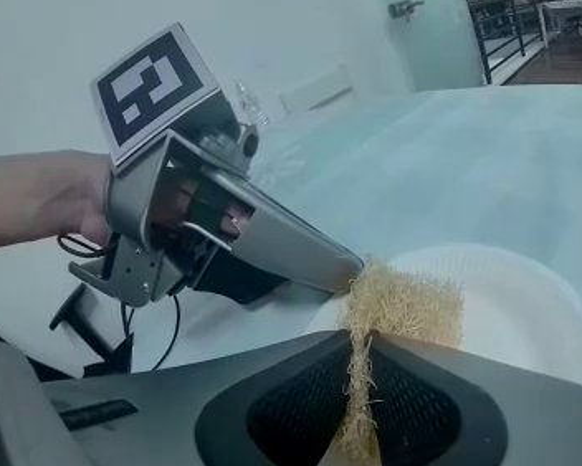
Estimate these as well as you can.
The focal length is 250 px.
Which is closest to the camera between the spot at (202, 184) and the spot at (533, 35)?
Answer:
The spot at (202, 184) is nearer the lens.
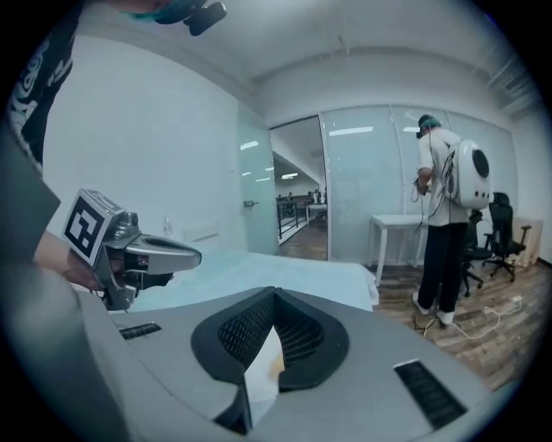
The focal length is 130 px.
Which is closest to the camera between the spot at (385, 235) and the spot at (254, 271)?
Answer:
The spot at (254, 271) is nearer the lens.
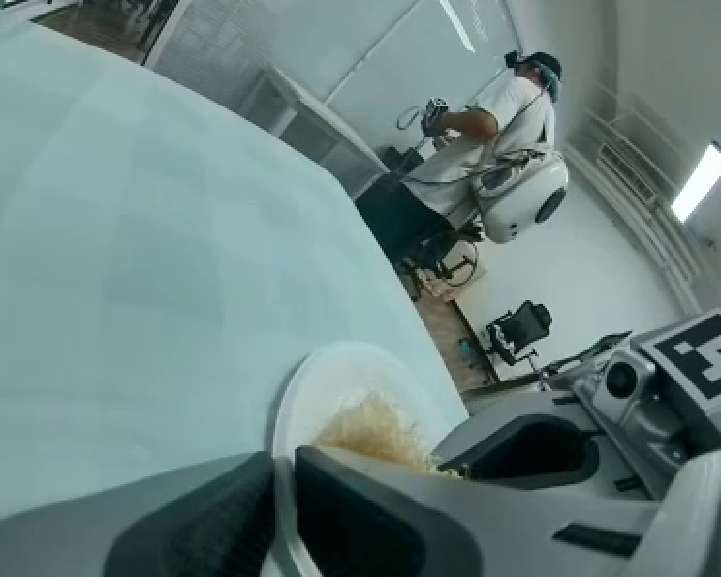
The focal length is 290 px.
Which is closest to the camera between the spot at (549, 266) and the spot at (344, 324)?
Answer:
The spot at (344, 324) is nearer the lens.
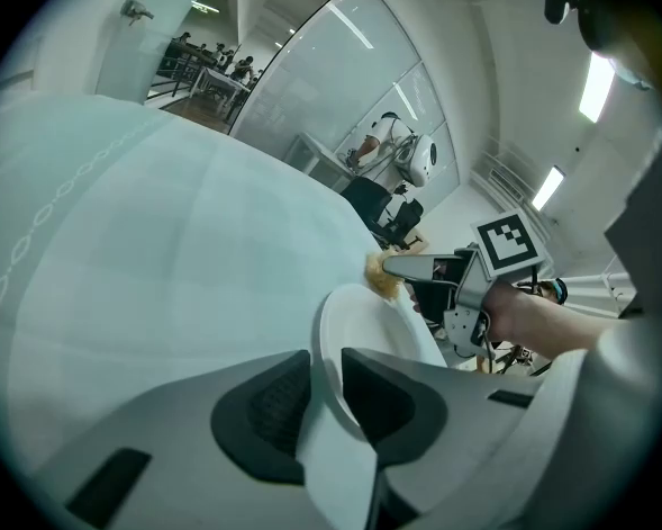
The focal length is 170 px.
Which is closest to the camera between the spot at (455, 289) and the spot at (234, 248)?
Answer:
The spot at (234, 248) is nearer the lens.
